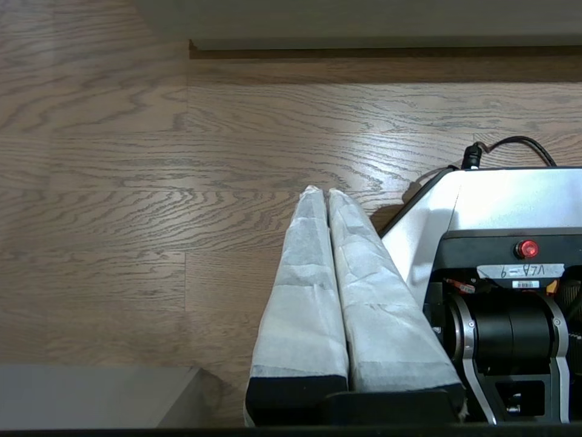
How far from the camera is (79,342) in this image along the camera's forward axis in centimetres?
83.9

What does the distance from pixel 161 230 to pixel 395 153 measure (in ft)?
1.749

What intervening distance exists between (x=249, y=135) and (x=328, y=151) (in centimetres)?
17.6

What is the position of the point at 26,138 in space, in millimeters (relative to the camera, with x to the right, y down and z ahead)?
(-586, -178, 863)

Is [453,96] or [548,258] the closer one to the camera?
[548,258]

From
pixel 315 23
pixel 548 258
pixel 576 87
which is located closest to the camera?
pixel 548 258

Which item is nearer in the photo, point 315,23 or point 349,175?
point 315,23

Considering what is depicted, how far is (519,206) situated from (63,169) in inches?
35.11

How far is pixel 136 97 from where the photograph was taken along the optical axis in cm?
86.8

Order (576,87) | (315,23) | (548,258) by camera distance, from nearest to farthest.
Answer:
(548,258), (315,23), (576,87)

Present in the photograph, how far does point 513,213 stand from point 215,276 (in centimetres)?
57.5

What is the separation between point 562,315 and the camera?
623 millimetres

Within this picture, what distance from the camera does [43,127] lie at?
86.5 centimetres

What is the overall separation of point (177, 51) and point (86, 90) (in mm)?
220

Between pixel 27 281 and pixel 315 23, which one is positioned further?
pixel 27 281

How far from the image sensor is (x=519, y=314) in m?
0.625

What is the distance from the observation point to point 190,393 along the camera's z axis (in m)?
0.748

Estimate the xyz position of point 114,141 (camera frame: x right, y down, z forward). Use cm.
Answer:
(-38.8, -17.0, 86.3)

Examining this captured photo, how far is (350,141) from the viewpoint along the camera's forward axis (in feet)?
2.802

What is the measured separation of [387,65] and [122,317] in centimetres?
79.2

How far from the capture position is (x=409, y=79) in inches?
33.68

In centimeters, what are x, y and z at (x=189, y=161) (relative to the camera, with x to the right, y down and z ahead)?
(-22.2, -12.3, 85.9)

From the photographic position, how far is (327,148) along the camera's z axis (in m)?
0.854
